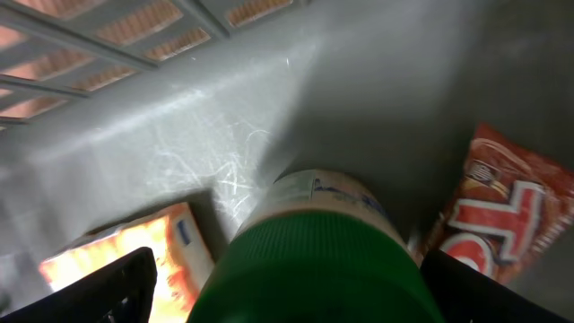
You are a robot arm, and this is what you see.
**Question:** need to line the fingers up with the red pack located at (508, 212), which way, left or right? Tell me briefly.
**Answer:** From what I can see, right.

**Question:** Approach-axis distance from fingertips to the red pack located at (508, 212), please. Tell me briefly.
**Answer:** 30mm.

